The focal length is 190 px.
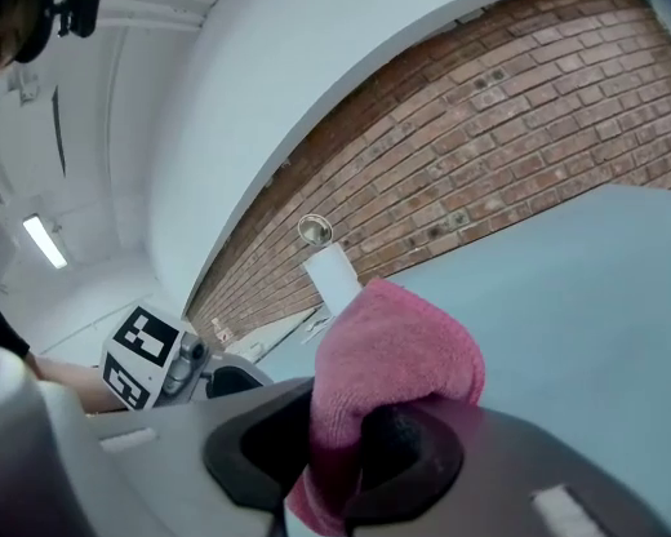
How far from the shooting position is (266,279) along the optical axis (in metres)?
1.24

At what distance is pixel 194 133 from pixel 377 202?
1246mm

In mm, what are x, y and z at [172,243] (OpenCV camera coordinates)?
(-1750, -297, 1746)

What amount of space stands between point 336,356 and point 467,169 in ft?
2.25

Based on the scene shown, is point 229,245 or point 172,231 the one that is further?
point 172,231

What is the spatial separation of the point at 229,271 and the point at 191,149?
0.95 metres

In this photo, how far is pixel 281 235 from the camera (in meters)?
1.03

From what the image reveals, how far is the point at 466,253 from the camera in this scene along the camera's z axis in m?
0.51

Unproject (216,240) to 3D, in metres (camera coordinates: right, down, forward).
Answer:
(-0.789, -0.193, 1.178)

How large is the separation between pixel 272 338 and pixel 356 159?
2.777 ft

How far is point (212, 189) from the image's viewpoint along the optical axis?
40.05 inches

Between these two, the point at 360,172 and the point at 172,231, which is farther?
the point at 172,231

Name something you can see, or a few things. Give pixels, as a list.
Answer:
- pink cloth (390, 358)

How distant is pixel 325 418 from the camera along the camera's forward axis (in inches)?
2.74

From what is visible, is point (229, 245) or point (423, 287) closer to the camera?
point (423, 287)

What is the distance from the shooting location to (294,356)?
491 millimetres

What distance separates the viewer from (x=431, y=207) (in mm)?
606

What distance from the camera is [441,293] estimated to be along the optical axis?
37.6 cm
